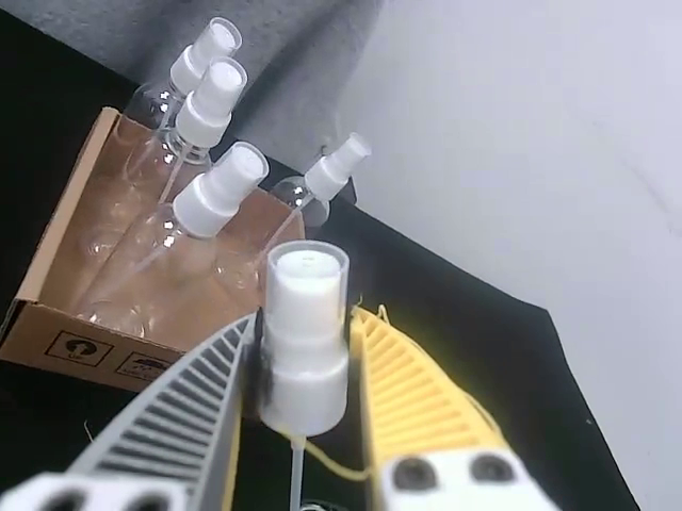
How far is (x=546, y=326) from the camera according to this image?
0.727 meters

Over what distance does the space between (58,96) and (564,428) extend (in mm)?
605

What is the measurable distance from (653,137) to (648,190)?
8.7 centimetres

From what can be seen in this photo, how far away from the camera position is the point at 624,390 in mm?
719

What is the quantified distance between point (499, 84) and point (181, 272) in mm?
986

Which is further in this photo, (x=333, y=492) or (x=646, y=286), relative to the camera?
(x=646, y=286)

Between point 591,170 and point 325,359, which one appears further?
point 591,170

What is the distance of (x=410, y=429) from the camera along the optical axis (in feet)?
0.294

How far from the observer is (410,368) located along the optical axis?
0.344 ft

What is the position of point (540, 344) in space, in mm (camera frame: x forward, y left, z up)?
(673, -293, -133)

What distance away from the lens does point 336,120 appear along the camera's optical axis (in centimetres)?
54.0

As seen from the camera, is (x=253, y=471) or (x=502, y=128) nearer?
(x=253, y=471)

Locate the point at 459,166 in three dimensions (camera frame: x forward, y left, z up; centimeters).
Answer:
(107.6, -29.0, 18.1)

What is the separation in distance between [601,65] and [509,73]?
19.2 centimetres

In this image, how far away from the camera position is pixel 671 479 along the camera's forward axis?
64.3cm

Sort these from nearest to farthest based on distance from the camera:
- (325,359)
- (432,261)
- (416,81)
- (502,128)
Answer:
(325,359), (432,261), (502,128), (416,81)

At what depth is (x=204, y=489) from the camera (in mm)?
76

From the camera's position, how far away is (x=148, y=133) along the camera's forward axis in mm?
279

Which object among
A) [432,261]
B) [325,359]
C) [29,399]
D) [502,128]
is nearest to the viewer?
[325,359]

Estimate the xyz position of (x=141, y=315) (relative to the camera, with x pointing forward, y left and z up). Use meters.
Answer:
(0.287, 0.111, -0.040)

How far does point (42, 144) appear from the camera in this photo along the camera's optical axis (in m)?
0.320

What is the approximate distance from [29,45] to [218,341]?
14.64 inches

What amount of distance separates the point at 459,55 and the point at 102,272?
42.92 inches
